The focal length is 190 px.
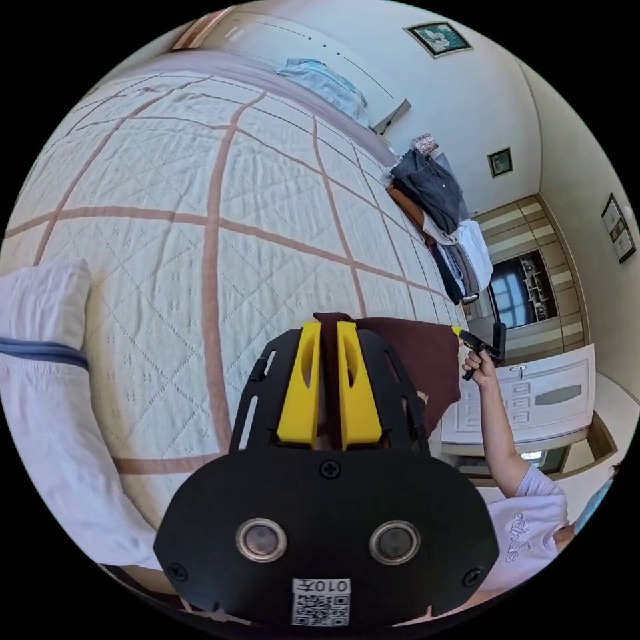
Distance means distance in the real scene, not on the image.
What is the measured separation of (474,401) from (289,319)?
2849 mm

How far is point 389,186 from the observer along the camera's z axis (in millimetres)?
581

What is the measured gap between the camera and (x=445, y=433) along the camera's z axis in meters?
2.120

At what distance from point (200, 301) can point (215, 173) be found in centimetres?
17.1

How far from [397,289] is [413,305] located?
0.077 m

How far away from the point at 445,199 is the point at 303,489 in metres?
0.950

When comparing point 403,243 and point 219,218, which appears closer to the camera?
point 219,218

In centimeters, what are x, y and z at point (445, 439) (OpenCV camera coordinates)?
(179.2, 165.6, 208.2)

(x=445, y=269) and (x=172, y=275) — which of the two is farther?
(x=445, y=269)

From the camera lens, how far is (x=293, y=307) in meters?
0.196

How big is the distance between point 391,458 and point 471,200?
13.942ft

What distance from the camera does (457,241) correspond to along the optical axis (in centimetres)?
64.3

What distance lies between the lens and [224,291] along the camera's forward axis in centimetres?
15.0

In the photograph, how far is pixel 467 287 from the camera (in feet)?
2.338

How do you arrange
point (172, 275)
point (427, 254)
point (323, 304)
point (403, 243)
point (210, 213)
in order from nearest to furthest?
point (172, 275) < point (210, 213) < point (323, 304) < point (403, 243) < point (427, 254)

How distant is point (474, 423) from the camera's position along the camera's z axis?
1798 mm

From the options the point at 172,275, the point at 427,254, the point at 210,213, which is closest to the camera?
the point at 172,275

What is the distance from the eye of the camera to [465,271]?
68.3 cm

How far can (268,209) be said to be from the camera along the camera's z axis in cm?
20.3

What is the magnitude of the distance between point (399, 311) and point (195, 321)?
1.127 ft

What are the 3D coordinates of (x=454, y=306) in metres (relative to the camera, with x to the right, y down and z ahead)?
(0.670, -0.101, 0.815)

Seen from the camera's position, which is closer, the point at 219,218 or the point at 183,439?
the point at 183,439

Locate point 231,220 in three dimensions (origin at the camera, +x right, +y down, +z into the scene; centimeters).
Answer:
(-9.7, -11.3, 16.7)
